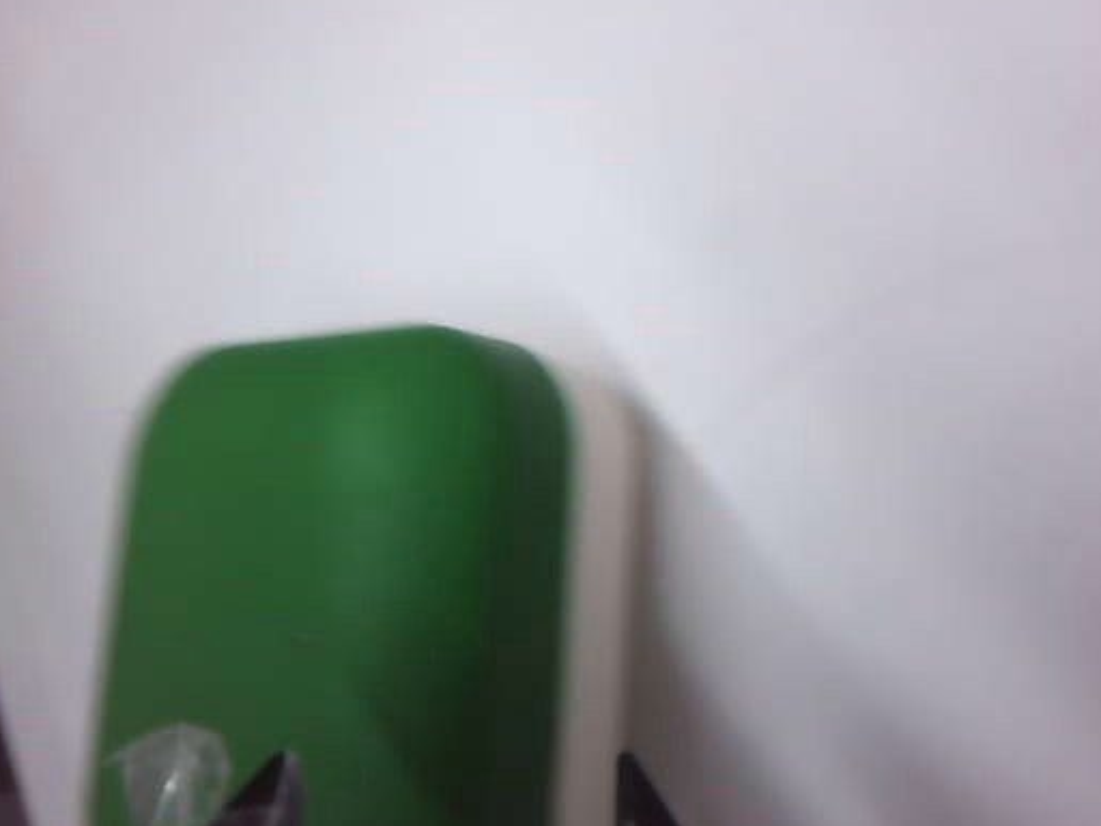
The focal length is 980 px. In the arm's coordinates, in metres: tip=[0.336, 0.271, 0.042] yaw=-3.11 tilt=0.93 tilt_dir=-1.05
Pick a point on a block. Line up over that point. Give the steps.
Block: at (340, 564)
Where the gripper would land: (768, 711)
Offset right in the picture ≈ -0.043 m
Offset up in the picture ≈ 0.021 m
Picture right, in the arm's axes = (cos(yaw), sin(yaw)) = (cos(-3.11), sin(-3.11)) = (-1.000, -0.032)
Picture up, in the arm's axes = (-sin(yaw), cos(yaw)) = (0.032, -1.000)
Move = offset right * picture right + offset up * picture up = -0.043 * (-1.000, -0.032) + 0.021 * (0.032, -1.000) = (0.044, -0.020) m
Goal = tip + move = (0.336, 0.271) + (0.044, -0.020) = (0.380, 0.251) m
Distance to move = sqrt(0.044^2 + (-0.020)^2) = 0.048 m
Lined up before moving (within 0.02 m)? 0.048 >= 0.02, so no
